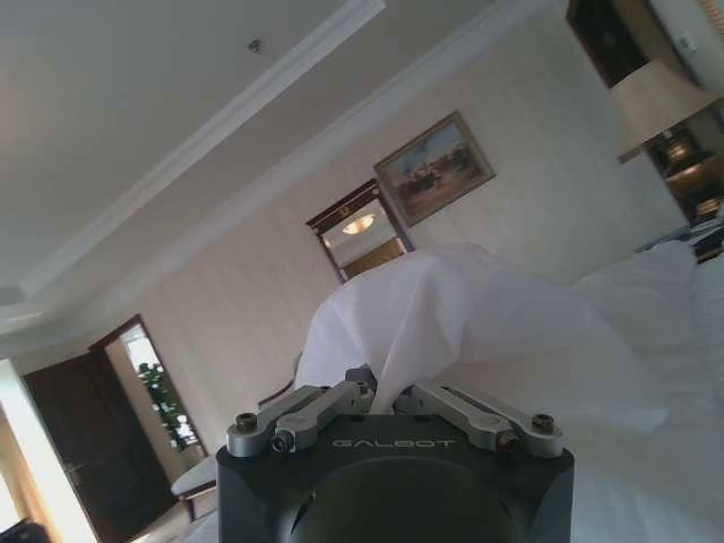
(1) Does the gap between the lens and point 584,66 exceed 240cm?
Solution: Yes
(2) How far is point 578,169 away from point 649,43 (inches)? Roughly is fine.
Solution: 45in
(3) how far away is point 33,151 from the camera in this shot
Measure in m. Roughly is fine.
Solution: 2.43m
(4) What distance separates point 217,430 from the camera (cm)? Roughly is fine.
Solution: 459cm
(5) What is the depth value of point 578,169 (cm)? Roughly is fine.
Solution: 323cm
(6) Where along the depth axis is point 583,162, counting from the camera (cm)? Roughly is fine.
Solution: 321cm
